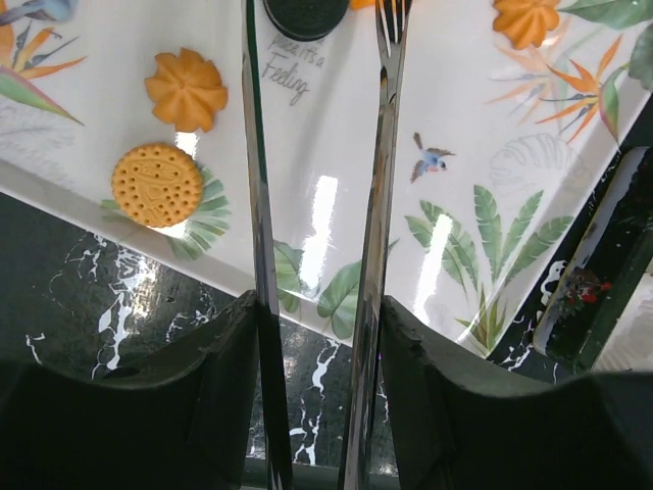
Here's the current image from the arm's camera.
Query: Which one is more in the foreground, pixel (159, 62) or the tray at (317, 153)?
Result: Pixel (159, 62)
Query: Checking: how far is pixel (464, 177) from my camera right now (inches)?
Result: 10.4 inches
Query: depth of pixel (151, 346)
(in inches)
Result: 10.2 inches
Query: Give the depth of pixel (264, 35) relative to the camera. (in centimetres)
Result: 22.1 centimetres
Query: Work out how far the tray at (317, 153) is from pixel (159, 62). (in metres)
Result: 0.098 metres
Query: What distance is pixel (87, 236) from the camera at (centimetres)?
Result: 23.8 centimetres
